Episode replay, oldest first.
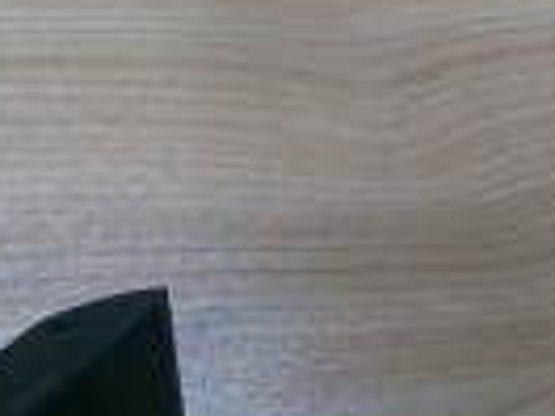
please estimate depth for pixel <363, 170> 0.166 m
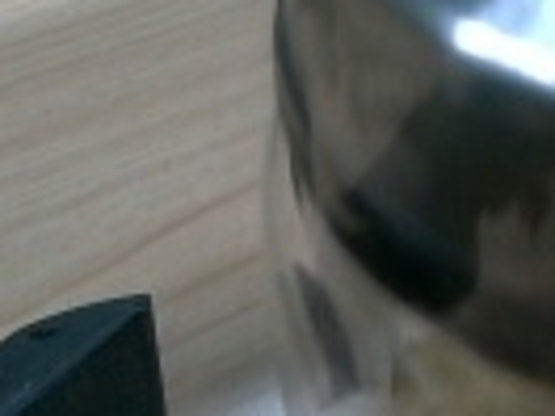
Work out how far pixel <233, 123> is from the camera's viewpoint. 0.200 m
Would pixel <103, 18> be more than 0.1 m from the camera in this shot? yes
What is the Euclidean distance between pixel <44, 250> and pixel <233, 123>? 0.045 m
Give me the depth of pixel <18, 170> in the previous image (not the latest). 0.167 m
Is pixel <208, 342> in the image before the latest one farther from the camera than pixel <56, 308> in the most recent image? no
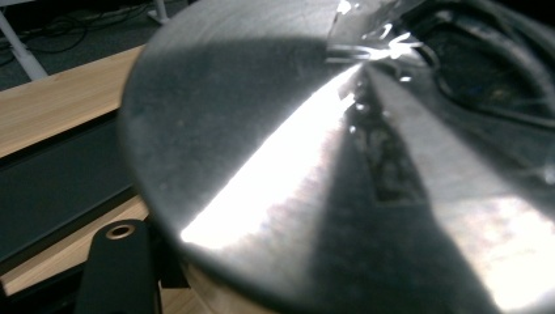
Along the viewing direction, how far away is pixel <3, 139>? 0.285 m
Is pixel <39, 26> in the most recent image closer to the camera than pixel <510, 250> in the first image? no
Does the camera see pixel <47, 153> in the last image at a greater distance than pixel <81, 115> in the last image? no
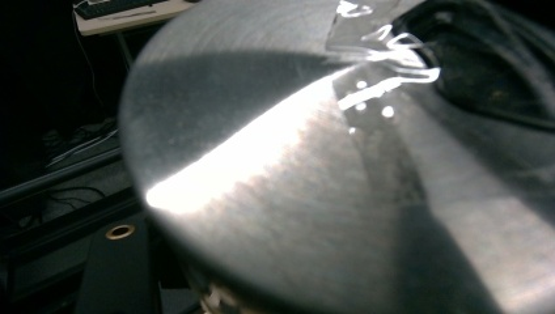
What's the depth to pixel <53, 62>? 1.625 m
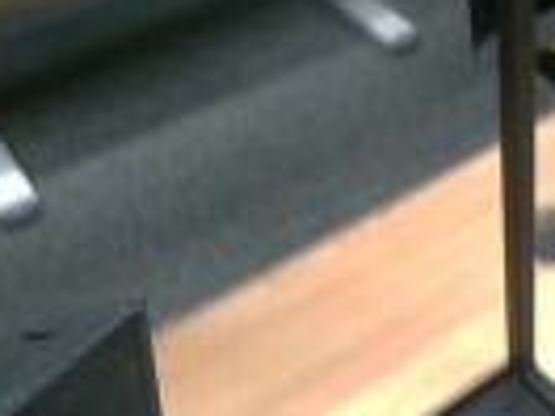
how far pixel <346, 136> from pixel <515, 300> 1.229 m
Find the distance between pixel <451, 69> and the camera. 1.679 m
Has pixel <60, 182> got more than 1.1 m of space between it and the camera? yes
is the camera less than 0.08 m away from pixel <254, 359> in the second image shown no
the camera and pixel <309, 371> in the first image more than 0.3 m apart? no
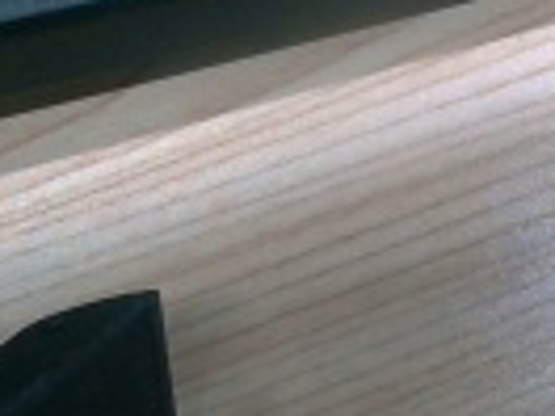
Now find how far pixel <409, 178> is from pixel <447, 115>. 0.015 m
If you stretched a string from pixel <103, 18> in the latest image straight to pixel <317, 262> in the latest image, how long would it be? 0.048 m
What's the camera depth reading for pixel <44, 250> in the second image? 0.182 m
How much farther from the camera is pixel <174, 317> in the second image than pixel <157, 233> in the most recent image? 0.027 m
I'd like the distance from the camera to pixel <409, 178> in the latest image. 0.147 m
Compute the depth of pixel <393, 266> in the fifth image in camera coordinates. 0.488 m
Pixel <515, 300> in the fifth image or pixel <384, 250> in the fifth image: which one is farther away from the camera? pixel <384, 250> in the fifth image
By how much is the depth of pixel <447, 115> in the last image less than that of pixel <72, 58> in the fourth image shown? 1.505 m
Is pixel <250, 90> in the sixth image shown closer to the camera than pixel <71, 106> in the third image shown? yes
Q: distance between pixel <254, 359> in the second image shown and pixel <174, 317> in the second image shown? 0.017 m
